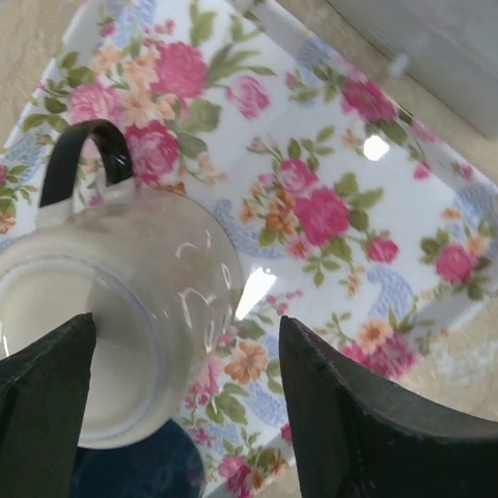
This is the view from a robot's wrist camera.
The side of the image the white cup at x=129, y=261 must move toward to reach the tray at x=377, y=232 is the right.
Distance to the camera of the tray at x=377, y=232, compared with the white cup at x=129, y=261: farther.
